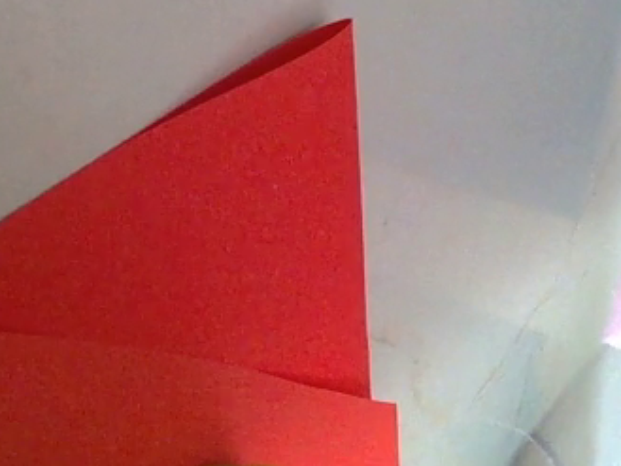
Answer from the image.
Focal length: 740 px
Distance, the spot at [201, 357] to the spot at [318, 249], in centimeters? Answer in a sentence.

The vector from the spot at [201, 357] to the spot at [318, 249] has a length of 1.9 cm.

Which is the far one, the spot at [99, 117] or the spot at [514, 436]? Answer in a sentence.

Checking the spot at [99, 117] against the spot at [514, 436], the farther from the camera turns out to be the spot at [514, 436].

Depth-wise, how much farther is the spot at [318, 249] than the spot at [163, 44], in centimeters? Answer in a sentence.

Seen from the camera, the spot at [318, 249] lies further off than the spot at [163, 44] by about 2.3 cm.

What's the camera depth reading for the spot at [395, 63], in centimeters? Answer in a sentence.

The spot at [395, 63] is at a depth of 10.0 cm.

